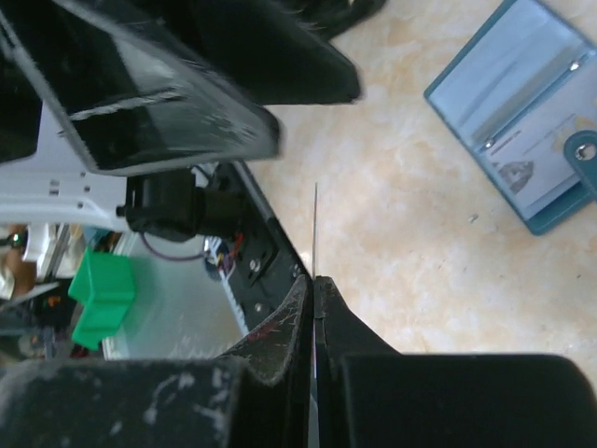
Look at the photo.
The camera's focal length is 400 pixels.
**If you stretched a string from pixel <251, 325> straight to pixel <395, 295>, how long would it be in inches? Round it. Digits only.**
8

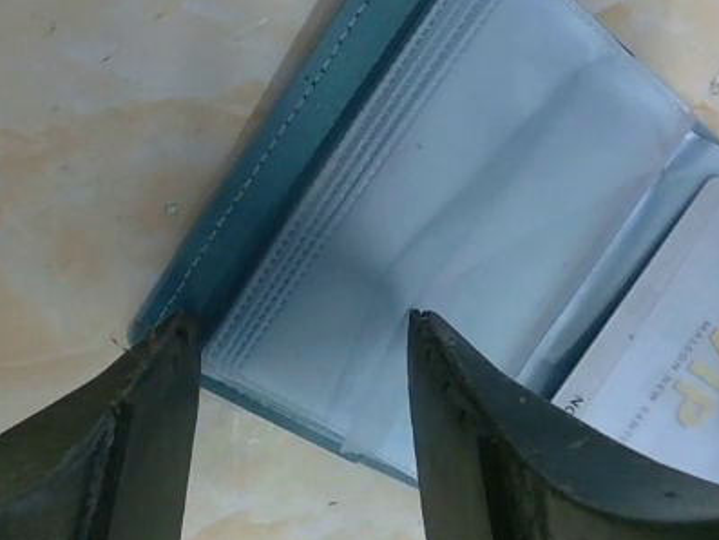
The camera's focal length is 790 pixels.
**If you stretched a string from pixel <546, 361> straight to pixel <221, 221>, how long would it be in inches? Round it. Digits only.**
3

